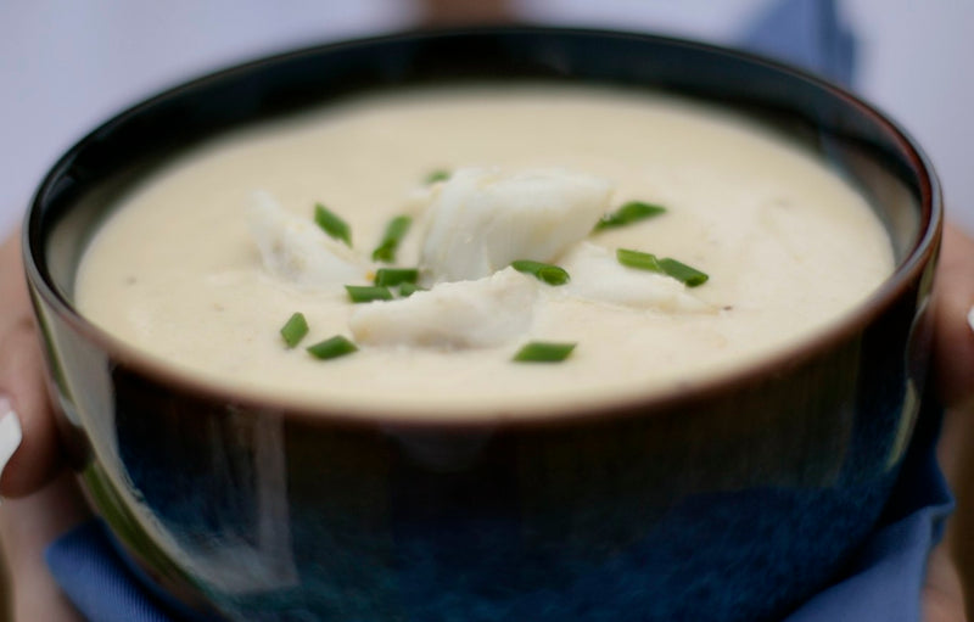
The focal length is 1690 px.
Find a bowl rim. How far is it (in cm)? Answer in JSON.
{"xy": [532, 413], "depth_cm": 22.0}
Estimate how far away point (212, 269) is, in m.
0.298
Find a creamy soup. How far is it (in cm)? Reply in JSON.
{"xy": [466, 237], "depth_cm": 28.3}
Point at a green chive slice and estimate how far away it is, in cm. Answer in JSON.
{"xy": [630, 214], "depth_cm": 30.6}
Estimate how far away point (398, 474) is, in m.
0.224
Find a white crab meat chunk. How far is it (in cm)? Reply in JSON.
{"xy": [505, 219], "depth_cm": 28.0}
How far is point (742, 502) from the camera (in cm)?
23.4
